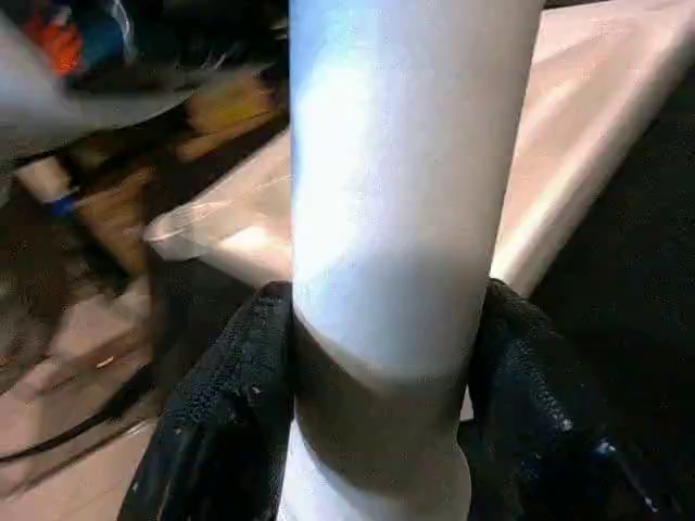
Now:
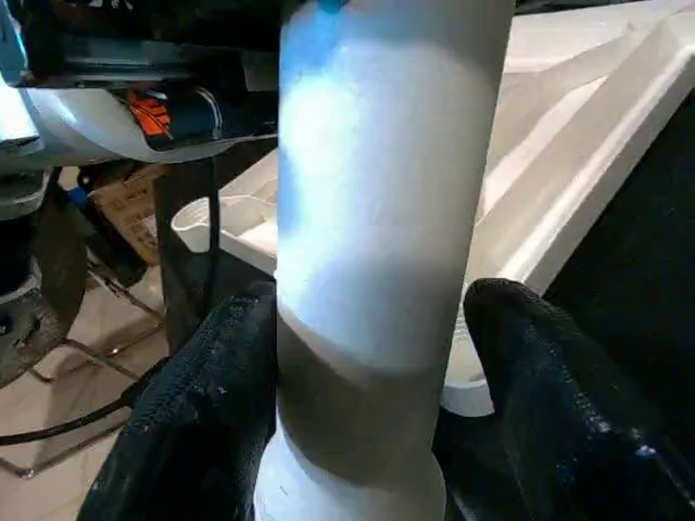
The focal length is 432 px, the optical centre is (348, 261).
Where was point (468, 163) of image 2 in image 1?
moved
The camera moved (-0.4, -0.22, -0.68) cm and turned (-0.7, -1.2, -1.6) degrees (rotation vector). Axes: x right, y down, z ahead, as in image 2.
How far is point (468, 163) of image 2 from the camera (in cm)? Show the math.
Same point in image 1: it moved, so can't triangulate
Estimated depth ≈ 7.5 cm
